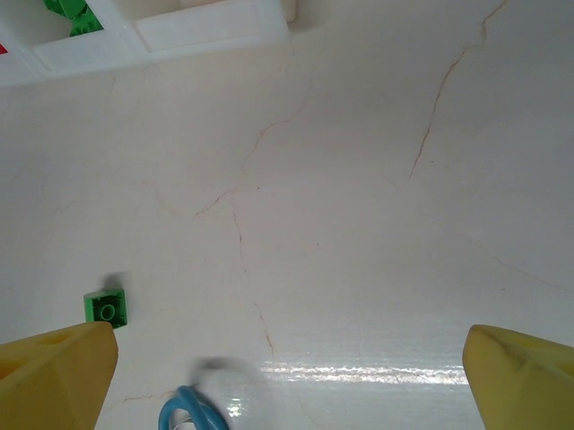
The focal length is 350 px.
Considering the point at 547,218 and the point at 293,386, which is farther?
the point at 293,386

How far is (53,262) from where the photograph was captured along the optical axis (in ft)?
1.18

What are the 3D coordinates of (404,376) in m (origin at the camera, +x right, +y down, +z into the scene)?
(0.070, 0.095, 0.205)

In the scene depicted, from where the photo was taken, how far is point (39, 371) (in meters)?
0.07

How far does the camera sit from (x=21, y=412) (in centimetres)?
6.4

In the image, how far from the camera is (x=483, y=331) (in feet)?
0.28

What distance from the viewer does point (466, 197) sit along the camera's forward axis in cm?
18.8

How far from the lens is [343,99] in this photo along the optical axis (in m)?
0.22

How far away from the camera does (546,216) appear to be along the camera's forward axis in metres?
0.17

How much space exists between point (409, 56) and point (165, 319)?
26.0 cm

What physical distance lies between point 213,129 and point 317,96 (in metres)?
0.08

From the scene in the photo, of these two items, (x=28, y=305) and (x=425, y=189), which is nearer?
(x=425, y=189)

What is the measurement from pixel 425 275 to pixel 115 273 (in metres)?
0.26

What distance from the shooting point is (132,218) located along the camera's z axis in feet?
0.99

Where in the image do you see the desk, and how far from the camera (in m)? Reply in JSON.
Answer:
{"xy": [359, 224], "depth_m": 0.214}

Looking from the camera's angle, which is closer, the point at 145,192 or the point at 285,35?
the point at 285,35

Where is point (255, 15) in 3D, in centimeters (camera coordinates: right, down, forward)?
(-1.7, -11.3, 19.8)

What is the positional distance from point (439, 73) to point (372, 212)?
8.5 cm
